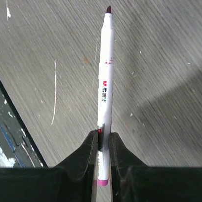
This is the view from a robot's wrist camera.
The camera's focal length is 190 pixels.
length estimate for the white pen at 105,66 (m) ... 0.129
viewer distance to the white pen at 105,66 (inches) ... 4.9
